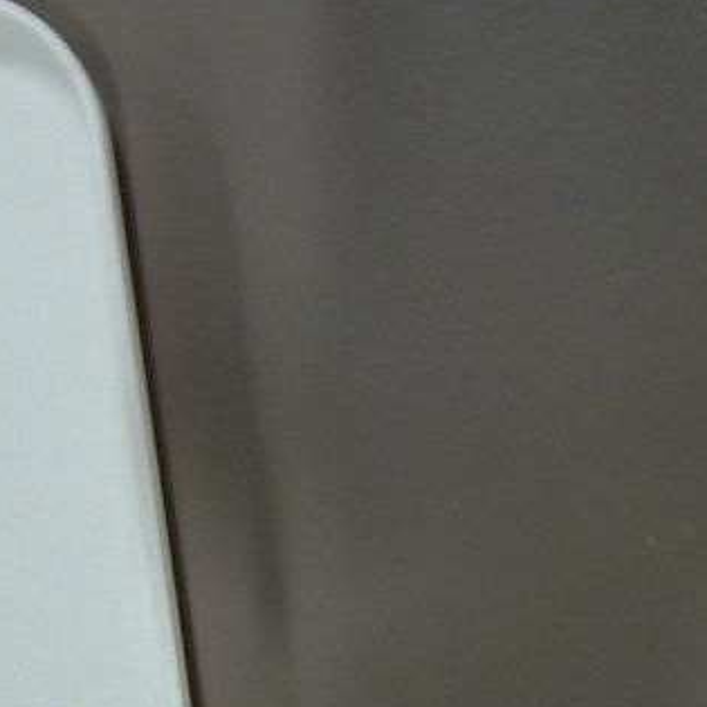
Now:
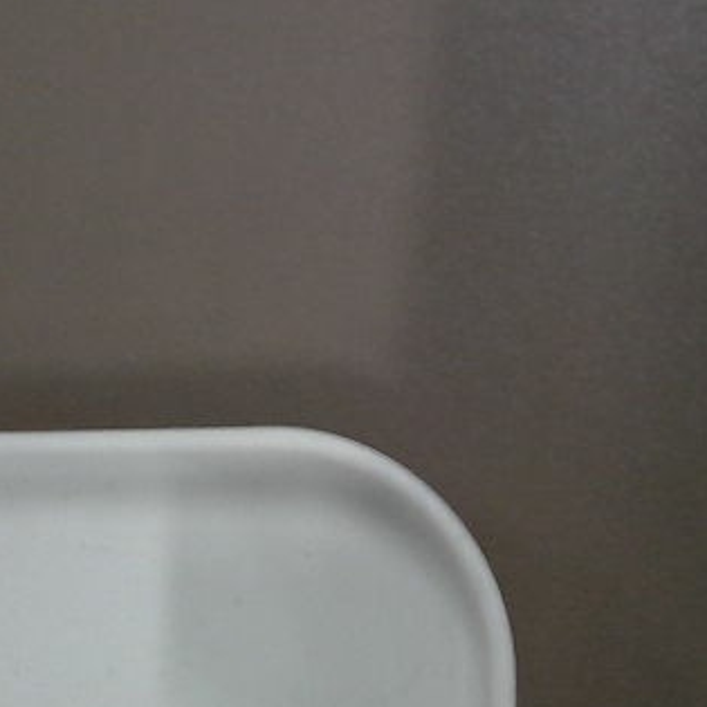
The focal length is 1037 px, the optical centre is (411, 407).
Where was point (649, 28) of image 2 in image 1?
out of view
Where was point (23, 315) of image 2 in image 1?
out of view
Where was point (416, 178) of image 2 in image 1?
out of view
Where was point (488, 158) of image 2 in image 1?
out of view
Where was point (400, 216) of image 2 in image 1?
out of view
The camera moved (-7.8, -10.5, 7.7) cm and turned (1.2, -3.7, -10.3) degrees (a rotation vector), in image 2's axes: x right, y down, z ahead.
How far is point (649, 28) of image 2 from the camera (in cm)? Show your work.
In image 1: out of view, so can't triangulate
Estimated depth ≈ 15.8 cm
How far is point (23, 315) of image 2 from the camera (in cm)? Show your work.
In image 1: out of view, so can't triangulate
Estimated depth ≈ 18.0 cm
